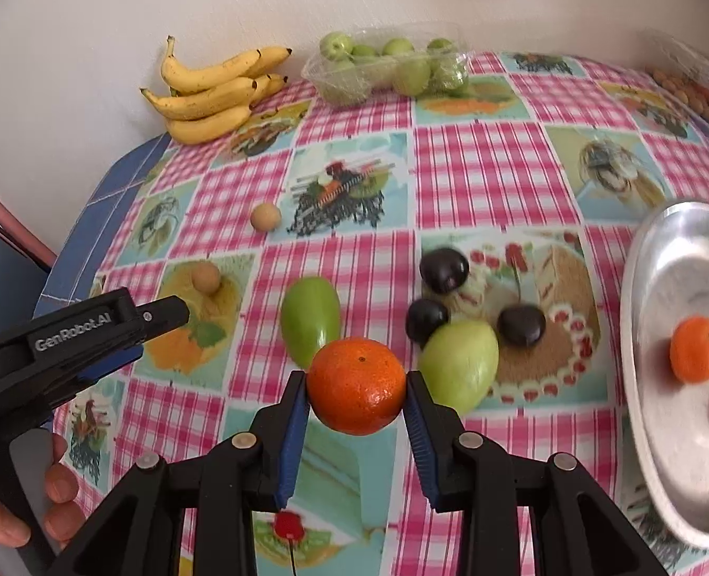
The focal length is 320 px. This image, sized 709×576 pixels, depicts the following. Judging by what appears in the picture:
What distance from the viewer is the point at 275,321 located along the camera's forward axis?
0.220 meters

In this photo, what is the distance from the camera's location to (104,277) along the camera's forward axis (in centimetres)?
33.1

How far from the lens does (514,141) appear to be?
0.776 feet

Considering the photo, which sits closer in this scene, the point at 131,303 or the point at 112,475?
the point at 131,303

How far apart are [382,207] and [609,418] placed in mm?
213

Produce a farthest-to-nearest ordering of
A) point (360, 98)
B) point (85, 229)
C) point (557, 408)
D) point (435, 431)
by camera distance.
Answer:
point (85, 229), point (360, 98), point (557, 408), point (435, 431)

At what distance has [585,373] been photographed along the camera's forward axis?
0.144 meters

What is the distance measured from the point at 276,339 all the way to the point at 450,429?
0.153m

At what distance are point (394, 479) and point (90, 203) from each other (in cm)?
75.9

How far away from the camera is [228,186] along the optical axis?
0.320 meters

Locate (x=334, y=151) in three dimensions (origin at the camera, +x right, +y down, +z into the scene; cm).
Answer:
(-1.9, -13.2, 29.2)

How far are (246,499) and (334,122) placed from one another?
1.127 ft

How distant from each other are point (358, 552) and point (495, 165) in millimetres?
285

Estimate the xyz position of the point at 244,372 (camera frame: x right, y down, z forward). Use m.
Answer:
(-0.076, 0.058, 0.207)

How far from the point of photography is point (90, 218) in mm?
465

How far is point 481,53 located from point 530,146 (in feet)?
0.762

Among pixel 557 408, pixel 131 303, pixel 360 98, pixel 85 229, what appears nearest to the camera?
pixel 131 303

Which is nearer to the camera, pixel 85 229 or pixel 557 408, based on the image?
pixel 557 408

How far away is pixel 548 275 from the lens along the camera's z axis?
0.583 feet

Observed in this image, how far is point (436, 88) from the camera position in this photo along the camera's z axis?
289 mm

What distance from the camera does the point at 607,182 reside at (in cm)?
19.3

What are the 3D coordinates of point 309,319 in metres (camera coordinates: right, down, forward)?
(-0.025, 0.017, 0.177)

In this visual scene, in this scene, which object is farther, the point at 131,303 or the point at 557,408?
the point at 557,408
